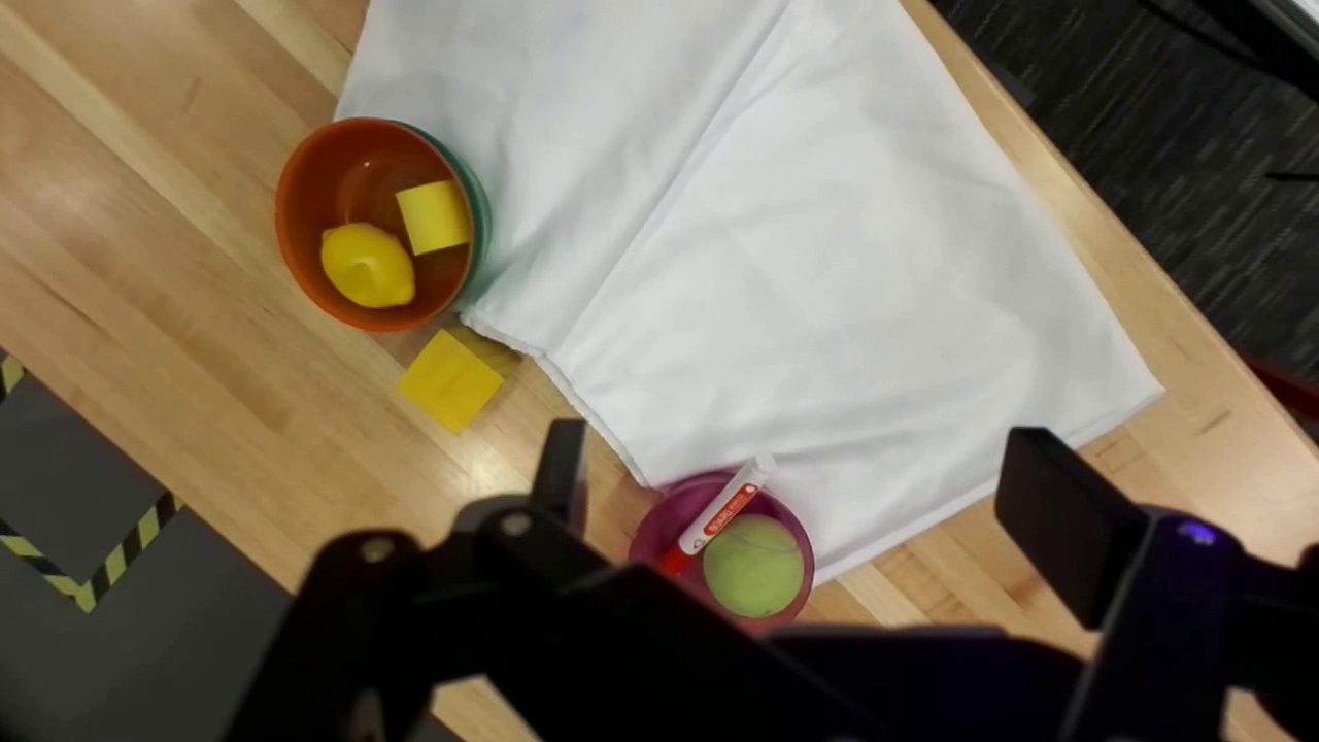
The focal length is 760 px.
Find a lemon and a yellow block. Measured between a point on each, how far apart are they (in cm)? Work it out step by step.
Lemon: at (368, 264), depth ≈ 44.0 cm
Yellow block: at (450, 382), depth ≈ 46.8 cm
Offset across the image ≈ 8.0 cm
Depth offset = 46.8 − 44.0 = 2.8 cm
Distance = √(offset across the image² + depth offset²) = √(8.0² + 2.8²) = 8.5 cm
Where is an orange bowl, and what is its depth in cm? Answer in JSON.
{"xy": [350, 179], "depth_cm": 47.2}
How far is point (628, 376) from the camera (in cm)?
50.3
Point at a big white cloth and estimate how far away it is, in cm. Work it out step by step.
Pixel: (824, 278)
Opposite edges: (533, 357), (949, 74)
Size in pixels = √((949 − 533)² + (357 − 74)²) = 503 px
True size ≈ 30.4 cm
Distance from the camera = focal length × true size / size in pixels = 760 × 30.4 / 503 = 45.9 cm
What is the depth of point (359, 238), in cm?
44.3
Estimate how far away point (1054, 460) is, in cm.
14.1
